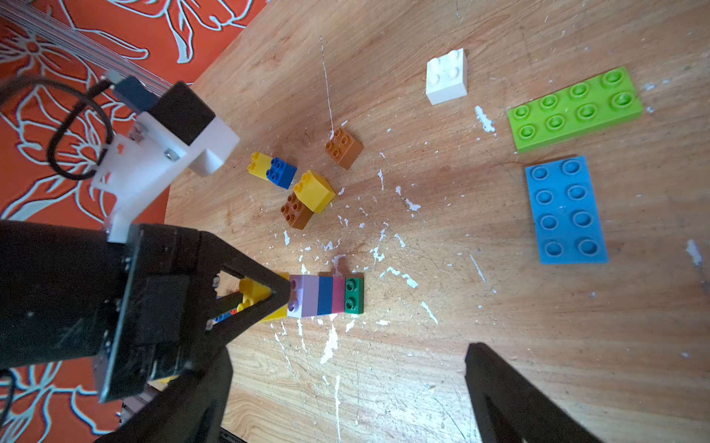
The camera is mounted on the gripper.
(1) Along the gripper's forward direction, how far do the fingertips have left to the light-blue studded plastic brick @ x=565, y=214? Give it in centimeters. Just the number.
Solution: 8.2
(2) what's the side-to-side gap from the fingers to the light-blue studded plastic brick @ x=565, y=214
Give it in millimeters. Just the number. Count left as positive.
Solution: -140
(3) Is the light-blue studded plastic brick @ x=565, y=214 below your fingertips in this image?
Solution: no
